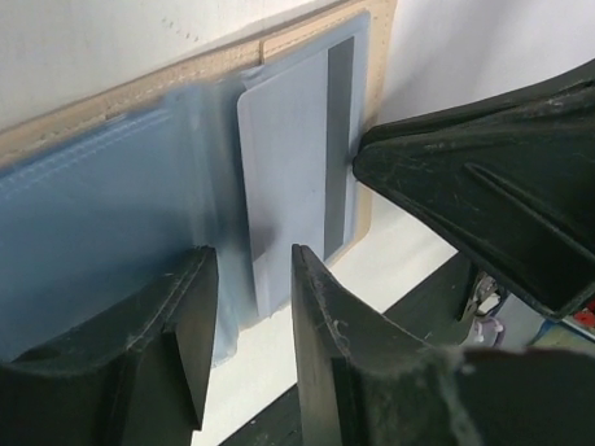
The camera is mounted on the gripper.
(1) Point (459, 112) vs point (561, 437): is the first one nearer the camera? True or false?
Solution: False
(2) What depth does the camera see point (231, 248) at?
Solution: 6.3 in
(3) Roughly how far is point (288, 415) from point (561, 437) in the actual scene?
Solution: 9.8 in
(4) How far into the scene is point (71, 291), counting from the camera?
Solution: 4.8 in
